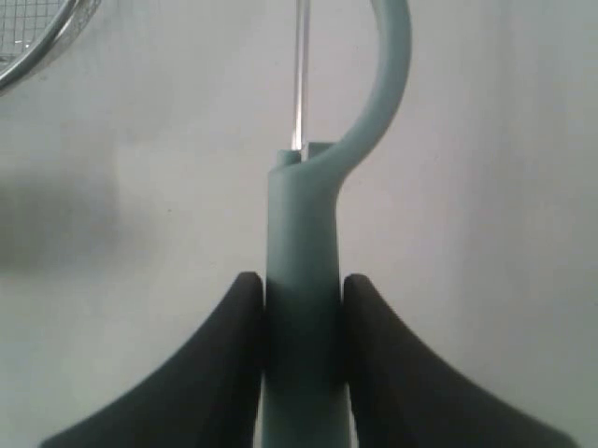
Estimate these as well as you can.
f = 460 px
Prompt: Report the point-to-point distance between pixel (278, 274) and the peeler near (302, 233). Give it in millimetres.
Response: 11 millimeters

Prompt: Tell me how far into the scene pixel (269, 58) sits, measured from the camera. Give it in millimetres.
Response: 235 millimeters

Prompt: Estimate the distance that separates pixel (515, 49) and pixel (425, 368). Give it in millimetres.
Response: 190 millimeters

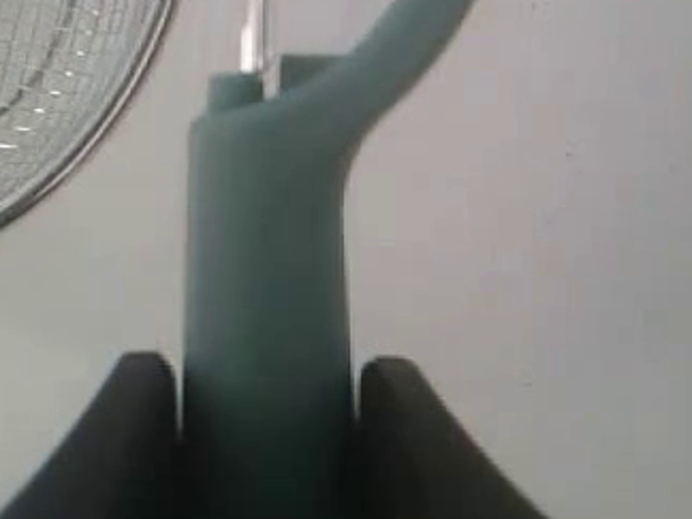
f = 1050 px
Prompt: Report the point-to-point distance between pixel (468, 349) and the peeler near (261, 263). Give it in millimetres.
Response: 196 millimeters

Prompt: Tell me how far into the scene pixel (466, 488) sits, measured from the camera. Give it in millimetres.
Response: 91 millimeters

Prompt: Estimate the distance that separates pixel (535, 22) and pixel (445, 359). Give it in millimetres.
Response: 99 millimeters

